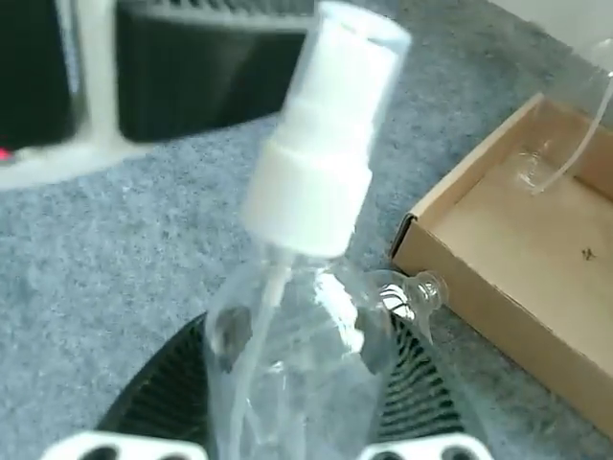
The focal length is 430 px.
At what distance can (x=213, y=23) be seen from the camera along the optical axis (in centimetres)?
7.3

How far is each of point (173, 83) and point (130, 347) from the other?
160 millimetres

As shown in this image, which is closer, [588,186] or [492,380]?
[492,380]

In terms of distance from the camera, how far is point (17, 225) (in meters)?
0.23

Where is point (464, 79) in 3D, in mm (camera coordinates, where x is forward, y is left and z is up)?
(349, -118, 122)

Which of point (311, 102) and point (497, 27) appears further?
point (497, 27)

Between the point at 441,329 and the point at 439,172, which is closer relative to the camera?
the point at 441,329

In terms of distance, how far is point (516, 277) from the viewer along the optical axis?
9.52 inches

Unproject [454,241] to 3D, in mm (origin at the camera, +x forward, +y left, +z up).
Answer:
(251, -80, -7)

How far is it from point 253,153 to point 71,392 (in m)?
0.16

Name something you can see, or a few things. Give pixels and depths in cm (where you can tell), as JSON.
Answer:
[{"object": "clear bottle", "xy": [286, 345]}, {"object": "uncapped bottle", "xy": [414, 287], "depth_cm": 20.9}]

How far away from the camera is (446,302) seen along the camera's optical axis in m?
0.22

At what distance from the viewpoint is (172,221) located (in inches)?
9.50

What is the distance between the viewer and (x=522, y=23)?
0.41 m

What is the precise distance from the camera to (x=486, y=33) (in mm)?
393

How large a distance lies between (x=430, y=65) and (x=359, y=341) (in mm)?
318

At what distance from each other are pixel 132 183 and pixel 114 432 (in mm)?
208

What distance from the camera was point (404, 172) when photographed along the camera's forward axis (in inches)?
11.08
